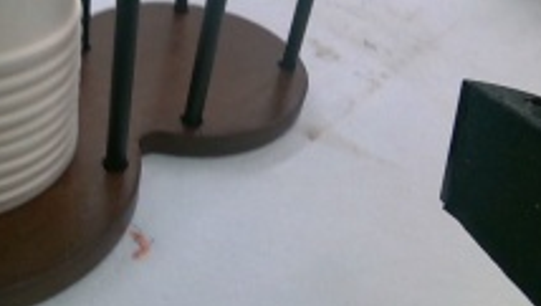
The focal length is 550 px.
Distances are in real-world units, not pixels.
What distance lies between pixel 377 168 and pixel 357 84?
0.200 feet

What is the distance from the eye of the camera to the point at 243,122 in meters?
0.21

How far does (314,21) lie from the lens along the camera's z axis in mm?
318

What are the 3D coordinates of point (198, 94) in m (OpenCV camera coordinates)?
(-0.025, -0.021, 0.192)

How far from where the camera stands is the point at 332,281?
17.5 cm

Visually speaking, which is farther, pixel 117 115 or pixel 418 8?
pixel 418 8

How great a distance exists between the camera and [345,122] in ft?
0.80

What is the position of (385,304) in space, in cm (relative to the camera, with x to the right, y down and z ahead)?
(3.2, 4.4, 17.4)

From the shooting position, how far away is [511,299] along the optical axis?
18.9 cm

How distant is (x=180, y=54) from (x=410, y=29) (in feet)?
0.52

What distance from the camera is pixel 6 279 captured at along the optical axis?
13.4 cm

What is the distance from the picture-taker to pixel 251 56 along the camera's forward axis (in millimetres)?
248

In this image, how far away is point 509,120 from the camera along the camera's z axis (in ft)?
0.31

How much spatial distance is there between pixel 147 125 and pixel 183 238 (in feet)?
0.15

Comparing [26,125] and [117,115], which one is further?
[117,115]

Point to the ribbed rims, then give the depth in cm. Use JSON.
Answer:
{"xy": [8, 99], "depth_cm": 12.9}

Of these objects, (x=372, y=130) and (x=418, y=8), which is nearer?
(x=372, y=130)

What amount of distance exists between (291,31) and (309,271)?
0.10 metres
